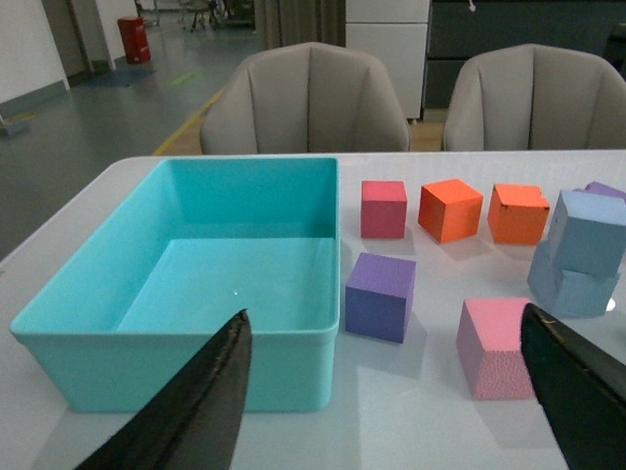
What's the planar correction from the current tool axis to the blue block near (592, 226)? right by 22.9 cm, then down by 13.5 cm
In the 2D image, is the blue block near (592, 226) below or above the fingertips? above
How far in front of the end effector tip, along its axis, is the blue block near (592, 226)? 25.9 cm
